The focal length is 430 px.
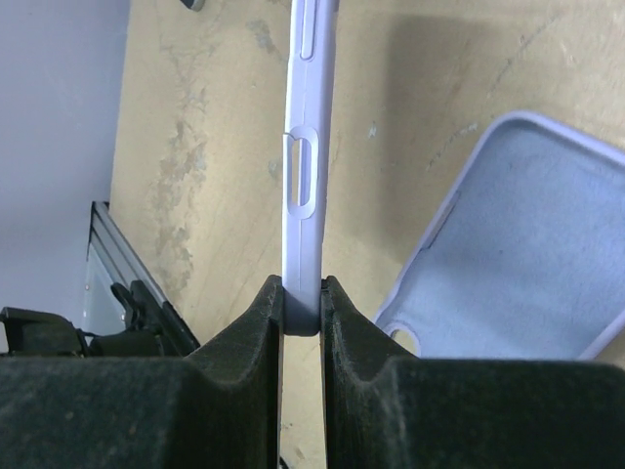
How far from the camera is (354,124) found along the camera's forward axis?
0.229 m

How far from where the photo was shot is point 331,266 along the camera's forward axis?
24.6 centimetres

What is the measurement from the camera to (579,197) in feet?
0.483

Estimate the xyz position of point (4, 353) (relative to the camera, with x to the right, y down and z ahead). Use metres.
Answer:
(-0.221, 0.085, 0.297)

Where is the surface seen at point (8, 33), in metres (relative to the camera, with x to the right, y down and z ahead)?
(-0.329, -0.217, 0.453)

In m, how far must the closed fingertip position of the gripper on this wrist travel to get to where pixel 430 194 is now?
0.082

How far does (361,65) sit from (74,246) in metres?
0.541

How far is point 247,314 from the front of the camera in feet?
0.346

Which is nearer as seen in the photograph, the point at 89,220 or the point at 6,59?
the point at 6,59

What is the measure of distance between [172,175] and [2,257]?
322mm

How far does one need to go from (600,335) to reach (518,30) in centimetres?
11.6

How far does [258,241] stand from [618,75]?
0.221 meters

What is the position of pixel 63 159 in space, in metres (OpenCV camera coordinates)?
(-0.321, -0.097, 0.542)

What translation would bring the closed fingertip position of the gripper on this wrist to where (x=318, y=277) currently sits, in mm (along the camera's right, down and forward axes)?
(5, -5, -21)

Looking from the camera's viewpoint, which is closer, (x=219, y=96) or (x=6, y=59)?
(x=219, y=96)

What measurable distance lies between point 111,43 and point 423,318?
51.0 centimetres

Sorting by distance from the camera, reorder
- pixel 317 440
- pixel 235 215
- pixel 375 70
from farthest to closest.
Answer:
pixel 235 215 → pixel 317 440 → pixel 375 70

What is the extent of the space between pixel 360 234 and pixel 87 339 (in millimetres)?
546

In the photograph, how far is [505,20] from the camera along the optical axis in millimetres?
168

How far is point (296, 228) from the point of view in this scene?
0.412 feet

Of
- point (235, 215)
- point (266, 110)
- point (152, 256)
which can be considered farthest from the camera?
point (152, 256)

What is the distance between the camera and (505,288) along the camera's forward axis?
167mm

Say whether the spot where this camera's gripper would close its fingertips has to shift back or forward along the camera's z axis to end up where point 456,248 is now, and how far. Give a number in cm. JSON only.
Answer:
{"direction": "forward", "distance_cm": 3.3}

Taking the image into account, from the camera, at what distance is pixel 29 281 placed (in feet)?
1.924

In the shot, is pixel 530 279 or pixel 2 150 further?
pixel 2 150

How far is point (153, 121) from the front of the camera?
1.437 ft

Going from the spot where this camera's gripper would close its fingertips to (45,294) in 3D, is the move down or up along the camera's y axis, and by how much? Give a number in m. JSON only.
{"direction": "down", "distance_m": 0.070}
